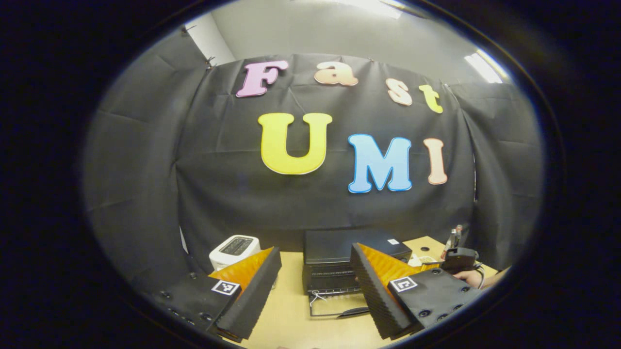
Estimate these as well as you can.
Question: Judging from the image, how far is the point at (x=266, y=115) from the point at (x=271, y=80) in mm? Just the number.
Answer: 274

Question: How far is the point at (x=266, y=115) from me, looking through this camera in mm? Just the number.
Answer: 663

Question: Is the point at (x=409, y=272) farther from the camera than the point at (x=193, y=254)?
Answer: No

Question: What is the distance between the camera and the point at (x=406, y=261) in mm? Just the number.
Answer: 356

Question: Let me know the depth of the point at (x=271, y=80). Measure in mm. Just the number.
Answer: 674

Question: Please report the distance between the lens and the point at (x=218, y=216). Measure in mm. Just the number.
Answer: 674

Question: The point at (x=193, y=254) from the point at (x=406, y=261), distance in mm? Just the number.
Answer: 1136

